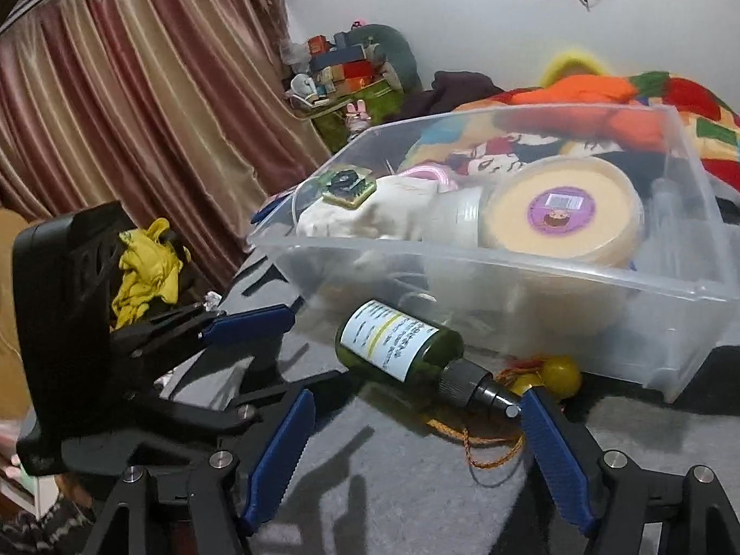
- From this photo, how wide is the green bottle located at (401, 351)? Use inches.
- 1.1 in wide.
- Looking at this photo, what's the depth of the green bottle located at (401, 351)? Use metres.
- The depth is 0.141 m.
